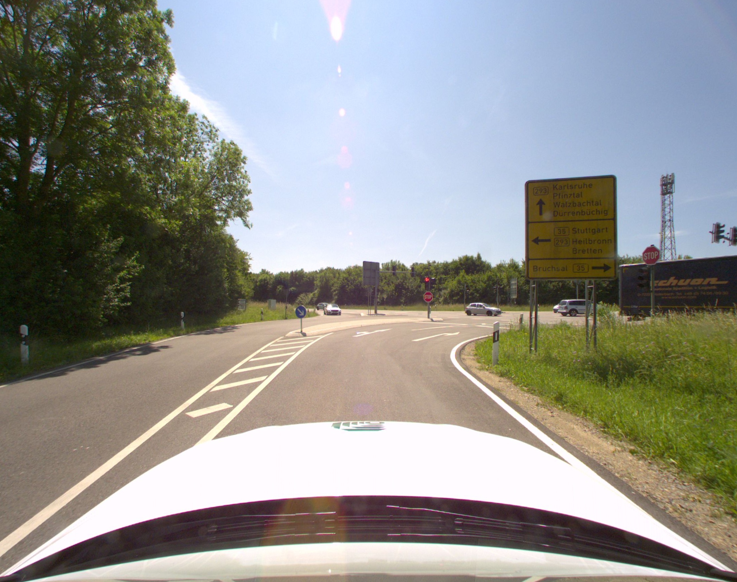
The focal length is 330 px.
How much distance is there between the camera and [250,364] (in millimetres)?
7728

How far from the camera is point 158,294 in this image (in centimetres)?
1833

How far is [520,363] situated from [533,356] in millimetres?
875

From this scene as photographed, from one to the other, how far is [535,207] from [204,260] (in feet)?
73.8

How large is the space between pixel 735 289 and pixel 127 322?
3180cm

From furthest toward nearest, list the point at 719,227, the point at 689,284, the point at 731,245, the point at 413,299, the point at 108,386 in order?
the point at 413,299
the point at 731,245
the point at 719,227
the point at 689,284
the point at 108,386

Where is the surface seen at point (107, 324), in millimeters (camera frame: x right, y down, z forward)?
(-12688, 1603, 15155)

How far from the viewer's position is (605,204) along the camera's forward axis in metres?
8.20

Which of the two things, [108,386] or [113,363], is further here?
[113,363]

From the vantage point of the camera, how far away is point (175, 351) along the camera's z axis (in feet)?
32.5

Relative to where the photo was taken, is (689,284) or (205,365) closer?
(205,365)

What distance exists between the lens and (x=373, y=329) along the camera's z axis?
1818cm

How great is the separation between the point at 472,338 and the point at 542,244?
5761 mm

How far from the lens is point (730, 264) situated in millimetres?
18198

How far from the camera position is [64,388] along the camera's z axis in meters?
5.64

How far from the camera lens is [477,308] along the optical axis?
121 ft

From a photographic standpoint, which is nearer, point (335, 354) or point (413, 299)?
point (335, 354)

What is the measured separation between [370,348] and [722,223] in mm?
27290

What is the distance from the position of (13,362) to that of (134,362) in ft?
7.98

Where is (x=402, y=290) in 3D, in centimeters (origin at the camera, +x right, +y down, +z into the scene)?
(749, -7, 7410)

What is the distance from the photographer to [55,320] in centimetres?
1210

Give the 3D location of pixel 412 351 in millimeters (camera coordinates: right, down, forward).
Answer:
(1276, 1757, 9596)

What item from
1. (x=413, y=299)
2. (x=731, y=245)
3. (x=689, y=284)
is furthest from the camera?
(x=413, y=299)
